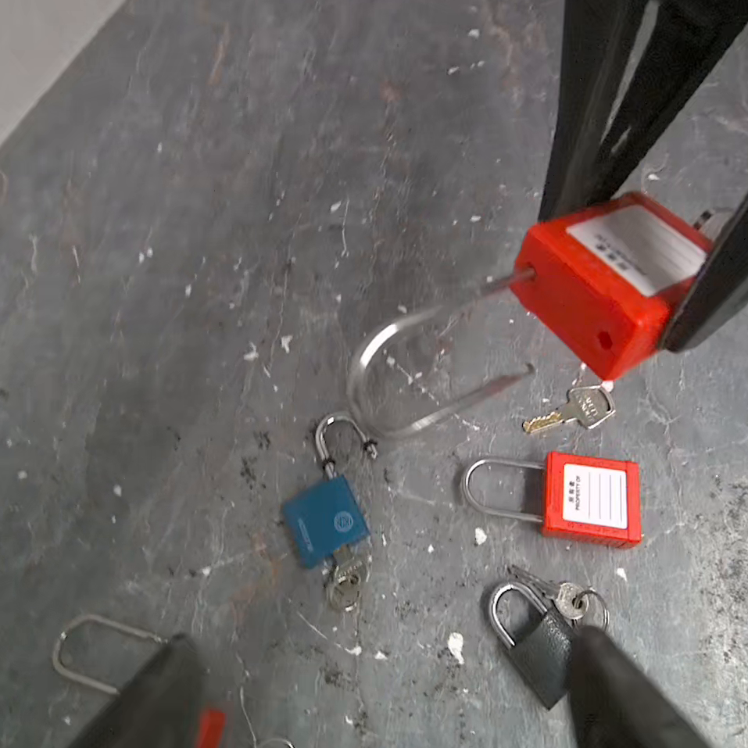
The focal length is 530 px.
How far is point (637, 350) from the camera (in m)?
0.125
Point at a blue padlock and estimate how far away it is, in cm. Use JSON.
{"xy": [324, 525], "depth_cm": 28.2}
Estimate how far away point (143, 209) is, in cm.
42.4
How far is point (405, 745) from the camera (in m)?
0.248
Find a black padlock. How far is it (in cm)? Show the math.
Position in the image: (535, 649)
Edges: (509, 659), (562, 617)
Apparent size = sqrt((562 - 509)^2 + (659 - 617)^2) = 68 px
True size: about 3.1 cm
Distance = focal length * true size / apparent size = 530 * 3.1 / 68 = 24.2 cm
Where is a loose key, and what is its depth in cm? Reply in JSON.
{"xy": [569, 410], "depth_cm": 30.4}
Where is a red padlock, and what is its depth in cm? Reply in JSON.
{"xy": [592, 502], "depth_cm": 26.3}
